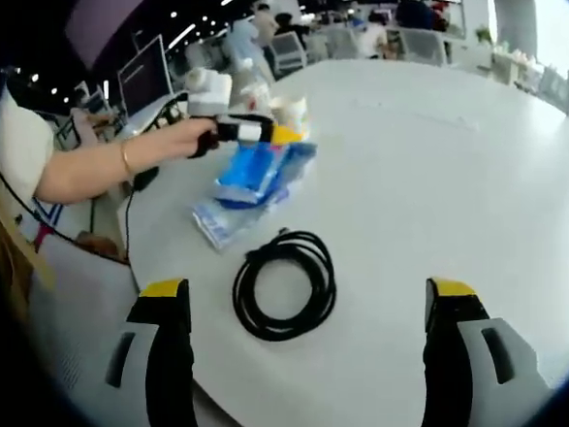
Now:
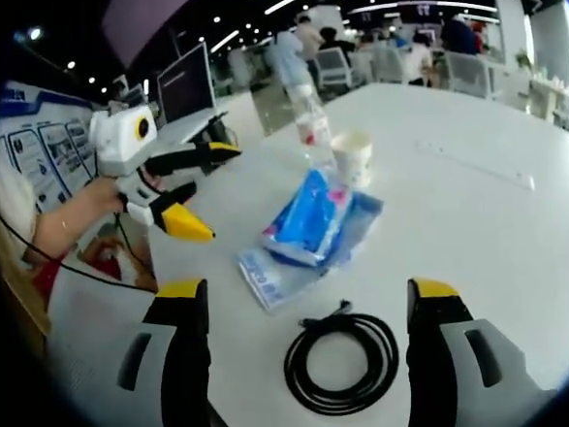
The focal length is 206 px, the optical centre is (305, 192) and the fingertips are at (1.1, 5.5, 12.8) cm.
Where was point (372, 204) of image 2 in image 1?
[307, 149]
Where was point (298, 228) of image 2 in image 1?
[241, 175]
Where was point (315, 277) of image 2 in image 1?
[257, 214]
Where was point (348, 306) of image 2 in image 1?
[285, 230]
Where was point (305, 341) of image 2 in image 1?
[249, 267]
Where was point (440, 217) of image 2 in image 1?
[375, 156]
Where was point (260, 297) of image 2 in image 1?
[211, 238]
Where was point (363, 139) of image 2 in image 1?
[299, 96]
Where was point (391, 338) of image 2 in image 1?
[325, 252]
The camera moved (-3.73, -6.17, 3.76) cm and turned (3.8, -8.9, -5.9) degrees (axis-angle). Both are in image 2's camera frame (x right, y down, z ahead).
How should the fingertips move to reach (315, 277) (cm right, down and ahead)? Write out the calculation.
Match in image 1: (257, 214)
Lens distortion: too large to triangulate
Depth by eye ≈ 23.7 cm
Right of the camera ≈ 1.2 cm
Down from the camera ≈ 10.4 cm
Offset = (right, down, depth) − fingertips = (1.2, 10.4, 23.7) − (1.1, 5.5, 12.8) = (0.1, 4.9, 10.9) cm
Would closing now pinch that exact spot? no
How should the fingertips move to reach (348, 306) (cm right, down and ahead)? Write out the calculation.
Match in image 1: (285, 230)
Lens distortion: too large to triangulate
Depth by eye ≈ 19.1 cm
Right of the camera ≈ 4.5 cm
Down from the camera ≈ 12.1 cm
Offset = (right, down, depth) − fingertips = (4.5, 12.1, 19.1) − (1.1, 5.5, 12.8) = (3.4, 6.6, 6.3) cm
Would closing now pinch that exact spot? no
